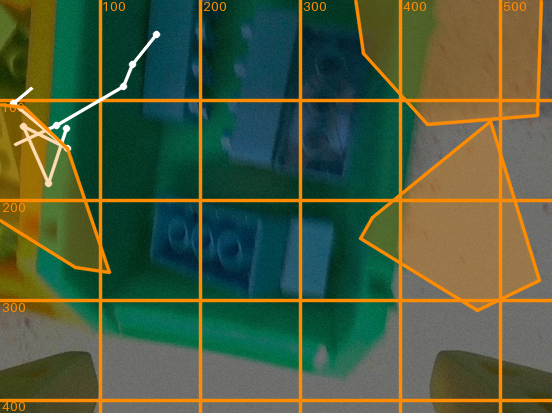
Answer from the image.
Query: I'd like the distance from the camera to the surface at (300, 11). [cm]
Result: 19.6 cm
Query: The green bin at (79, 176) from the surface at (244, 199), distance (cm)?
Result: 8.4 cm
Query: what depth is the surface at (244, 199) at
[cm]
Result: 20.4 cm
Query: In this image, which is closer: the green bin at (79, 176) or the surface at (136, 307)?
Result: the green bin at (79, 176)
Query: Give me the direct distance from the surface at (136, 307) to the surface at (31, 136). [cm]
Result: 8.0 cm
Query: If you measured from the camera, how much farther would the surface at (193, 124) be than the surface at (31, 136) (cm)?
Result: 6.8 cm
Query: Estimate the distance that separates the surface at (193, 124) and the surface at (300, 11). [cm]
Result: 7.4 cm
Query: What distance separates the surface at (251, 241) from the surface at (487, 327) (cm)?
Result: 12.7 cm
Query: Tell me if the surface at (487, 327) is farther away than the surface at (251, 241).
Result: yep
